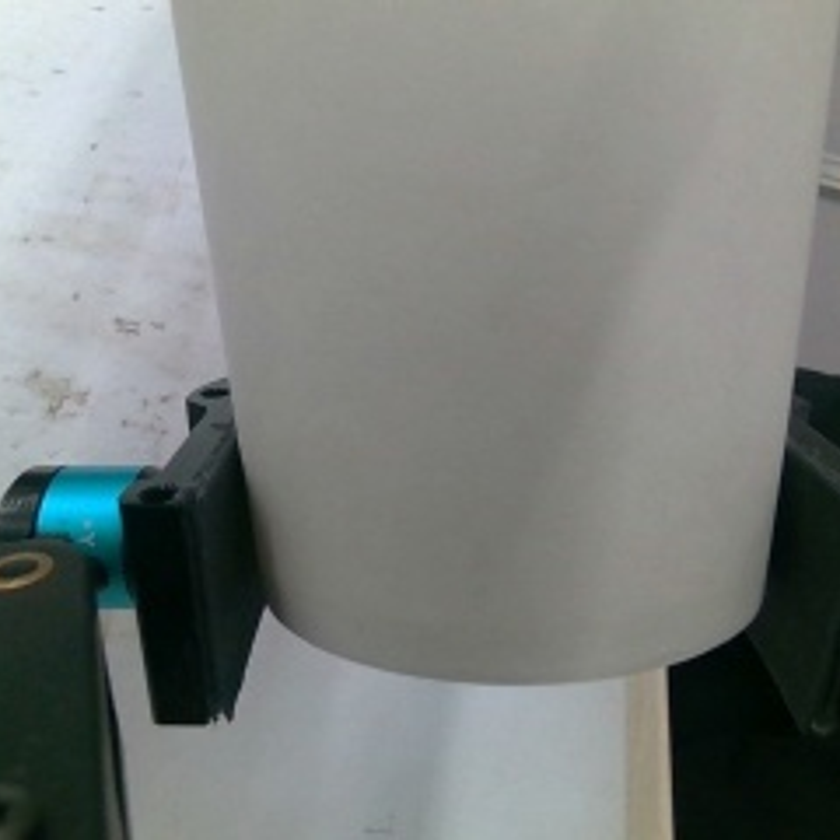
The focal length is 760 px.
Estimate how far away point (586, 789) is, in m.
0.19
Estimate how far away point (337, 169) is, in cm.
5.7
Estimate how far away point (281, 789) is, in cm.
18.5
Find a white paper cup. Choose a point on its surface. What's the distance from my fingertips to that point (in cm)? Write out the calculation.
Where the fingertips would meet: pixel (485, 470), depth ≈ 11.4 cm
White paper cup: pixel (502, 330), depth ≈ 5.8 cm
Forward = object depth - fingertip depth = 5.8 - 11.4 = -5.6 cm
Right of the fingertips ≈ -0.3 cm
Down from the fingertips ≈ -1.4 cm
Straight-line distance = √(forward² + right² + down²) = √((-5.6)² + (-0.3)² + (-1.4)²) = 5.8 cm
